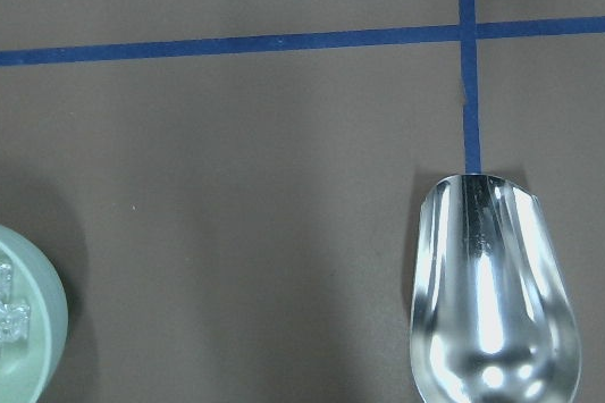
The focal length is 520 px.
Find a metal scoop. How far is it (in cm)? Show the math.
Position in the image: (495, 301)
Edge pixels: (412, 288), (565, 288)
Size in pixels = 565 − 412 = 153 px
Real size ≈ 9.2 cm
Depth = focal length × real size / size in pixels = 520 × 9.2 / 153 = 31.3 cm
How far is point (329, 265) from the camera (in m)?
0.340
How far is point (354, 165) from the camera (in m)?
0.337
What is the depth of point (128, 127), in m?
0.341
